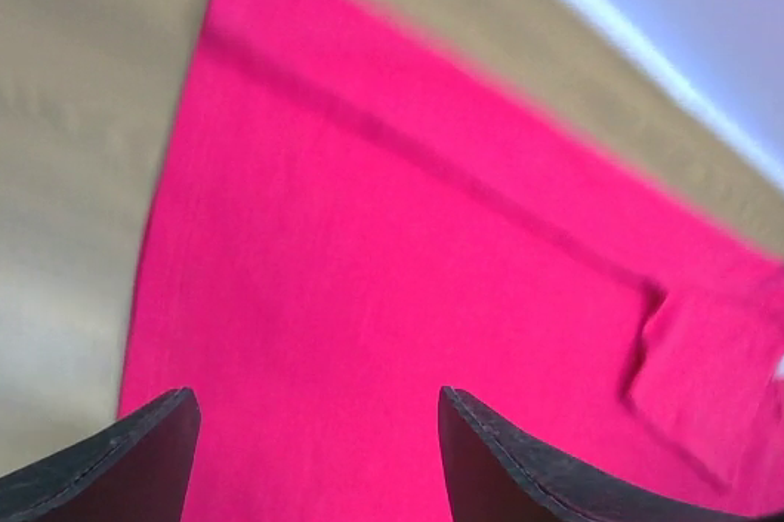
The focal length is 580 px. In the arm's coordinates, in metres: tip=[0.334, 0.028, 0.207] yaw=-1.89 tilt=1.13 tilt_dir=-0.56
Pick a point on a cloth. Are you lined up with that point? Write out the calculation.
Cloth: pixel (376, 234)
Spot straight below the gripper: (177, 421)
Gap right in the image: about 0.118 m
Gap up in the image: about 0.120 m
Image right, in the arm's axes = (cos(yaw), sin(yaw)) = (cos(-1.89), sin(-1.89)) = (-0.314, -0.949)
Image up, in the arm's axes = (-sin(yaw), cos(yaw)) = (0.949, -0.314)
Move = gap right * image right + gap up * image up = 0.118 * (-0.314, -0.949) + 0.120 * (0.949, -0.314) = (0.077, -0.150) m
Goal = tip + move = (0.334, 0.028) + (0.077, -0.150) = (0.411, -0.122) m
Distance to move = sqrt(0.077^2 + (-0.150)^2) = 0.169 m
Lined up (within 0.02 m)? 0.169 >= 0.02, so no
